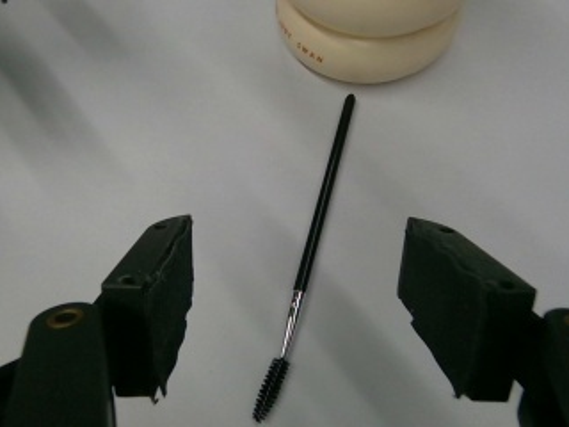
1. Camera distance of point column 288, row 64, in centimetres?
Roughly 22.8 centimetres.
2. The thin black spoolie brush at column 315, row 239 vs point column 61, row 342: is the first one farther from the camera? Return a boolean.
True
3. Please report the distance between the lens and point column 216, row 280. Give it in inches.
Roughly 7.1 inches.
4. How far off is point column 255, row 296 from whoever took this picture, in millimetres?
Roughly 178 millimetres.
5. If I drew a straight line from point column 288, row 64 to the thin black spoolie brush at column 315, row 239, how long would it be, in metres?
Roughly 0.110 metres.
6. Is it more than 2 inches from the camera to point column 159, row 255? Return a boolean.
True
